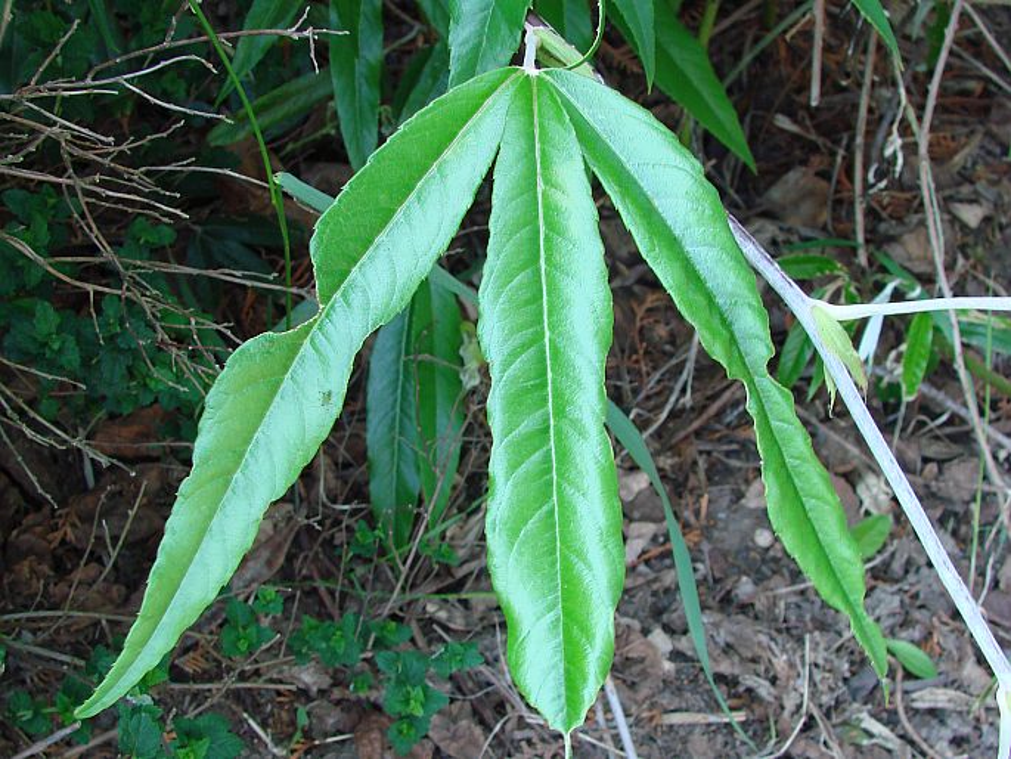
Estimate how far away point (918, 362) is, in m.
0.447
